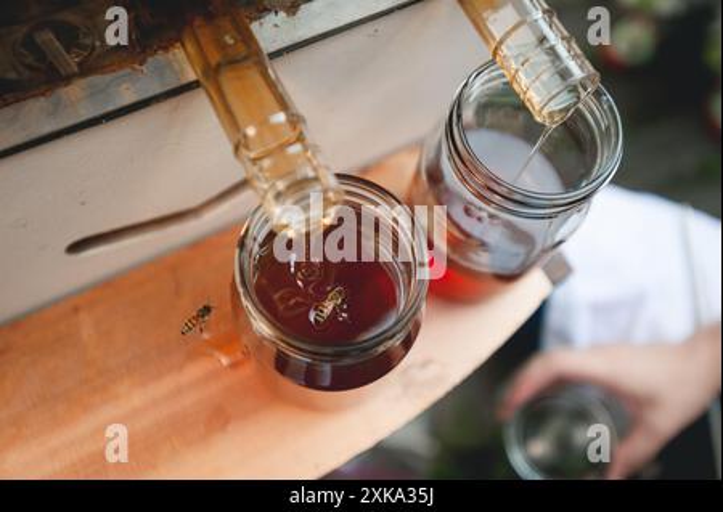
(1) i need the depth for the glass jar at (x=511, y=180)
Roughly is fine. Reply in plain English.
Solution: Estimated at 60 cm.
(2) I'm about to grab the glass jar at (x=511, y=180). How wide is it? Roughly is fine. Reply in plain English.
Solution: Around 8 cm across.
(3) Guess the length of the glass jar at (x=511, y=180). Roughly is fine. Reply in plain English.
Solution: It measures roughly 13 cm.
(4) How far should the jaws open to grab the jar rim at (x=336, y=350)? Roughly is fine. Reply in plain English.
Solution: My estimate is 8 cm.
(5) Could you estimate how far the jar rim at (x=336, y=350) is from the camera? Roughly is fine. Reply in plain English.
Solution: It's about 51 cm away.
